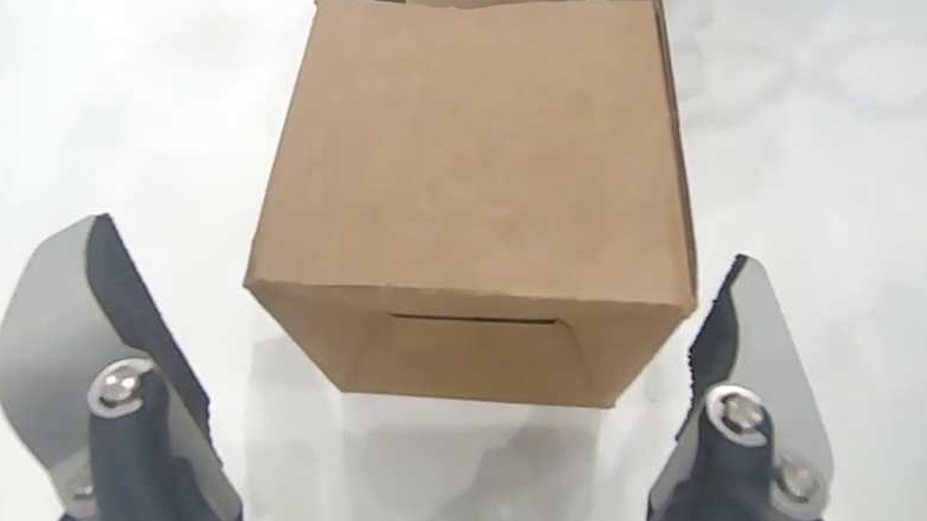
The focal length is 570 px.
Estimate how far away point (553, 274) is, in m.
0.096
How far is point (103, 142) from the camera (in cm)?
22.9
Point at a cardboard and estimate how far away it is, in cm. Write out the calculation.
Location: (475, 220)
Edge pixels: (269, 182), (684, 174)
Size in pixels = sqrt((684 - 269)^2 + (182 - 174)^2) = 415 px
True size: about 8.0 cm
Distance = focal length * true size / size in pixels = 570 * 8.0 / 415 = 11.0 cm
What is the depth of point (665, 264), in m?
0.096
